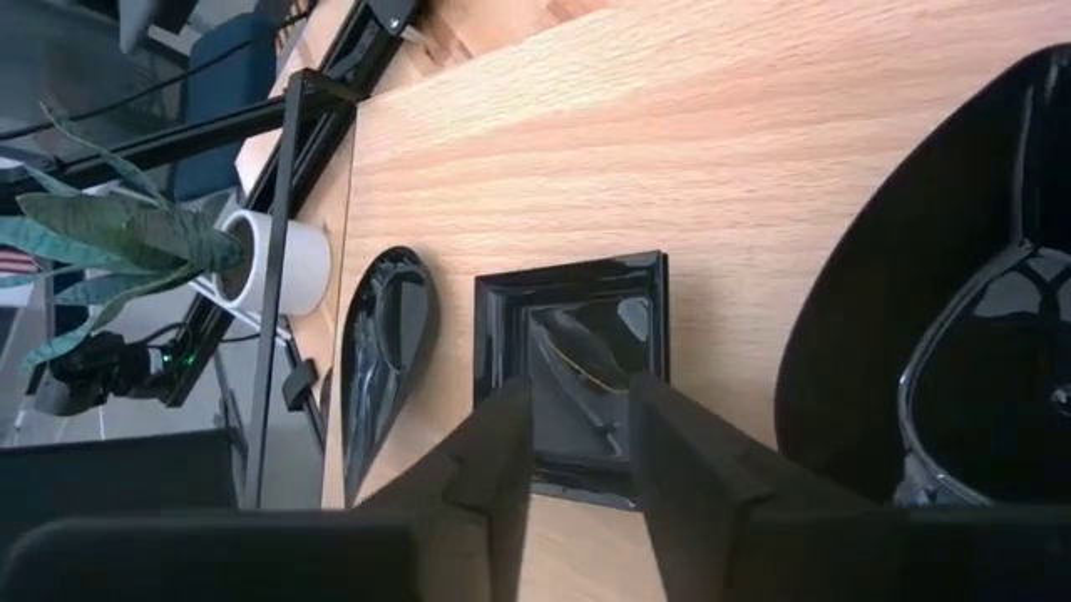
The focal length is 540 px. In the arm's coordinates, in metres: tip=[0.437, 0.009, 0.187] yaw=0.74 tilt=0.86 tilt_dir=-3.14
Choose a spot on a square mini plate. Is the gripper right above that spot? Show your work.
Square mini plate: pixel (578, 372)
Going straight down, the gripper lands at: (681, 398)
Offset right in the picture: about -0.023 m
Offset up in the picture: about 0.007 m
Picture right, in the arm's axes = (cos(yaw), sin(yaw)) = (cos(0.74), sin(0.74)) = (0.738, 0.674)
Picture up, in the arm's axes = (-sin(yaw), cos(yaw)) = (-0.674, 0.738)
Move = offset right * picture right + offset up * picture up = -0.023 * (0.738, 0.674) + 0.007 * (-0.674, 0.738) = (-0.022, -0.010) m
Goal = tip + move = (0.437, 0.009) + (-0.022, -0.010) = (0.415, -0.001) m
Distance to move = sqrt((-0.022)^2 + (-0.010)^2) = 0.024 m
Lined up (within 0.02 m)? 0.024 >= 0.02, so no
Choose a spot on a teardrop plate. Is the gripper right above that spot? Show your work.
Teardrop plate: pixel (382, 358)
Going straight down, the gripper lands at: (681, 398)
Offset right in the picture: about -0.108 m
Offset up in the picture: about 0.015 m
Picture right, in the arm's axes = (cos(yaw), sin(yaw)) = (cos(0.74), sin(0.74)) = (0.738, 0.674)
Picture up, in the arm's axes = (-sin(yaw), cos(yaw)) = (-0.674, 0.738)
Move = offset right * picture right + offset up * picture up = -0.108 * (0.738, 0.674) + 0.015 * (-0.674, 0.738) = (-0.090, -0.062) m
Goal = tip + move = (0.437, 0.009) + (-0.090, -0.062) = (0.347, -0.053) m
Distance to move = sqrt((-0.090)^2 + (-0.062)^2) = 0.109 m
Lined up (within 0.02 m)? 0.109 >= 0.02, so no
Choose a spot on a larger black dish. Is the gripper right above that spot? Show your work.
Larger black dish: pixel (954, 318)
Going straight down, the gripper lands at: (681, 398)
Offset right in the picture: about 0.060 m
Offset up in the picture: about 0.014 m
Picture right, in the arm's axes = (cos(yaw), sin(yaw)) = (cos(0.74), sin(0.74)) = (0.738, 0.674)
Picture up, in the arm's axes = (-sin(yaw), cos(yaw)) = (-0.674, 0.738)
Move = offset right * picture right + offset up * picture up = 0.060 * (0.738, 0.674) + 0.014 * (-0.674, 0.738) = (0.035, 0.051) m
Goal = tip + move = (0.437, 0.009) + (0.035, 0.051) = (0.472, 0.060) m
Distance to move = sqrt(0.035^2 + 0.051^2) = 0.062 m
Lined up (within 0.02 m)? 0.062 >= 0.02, so no
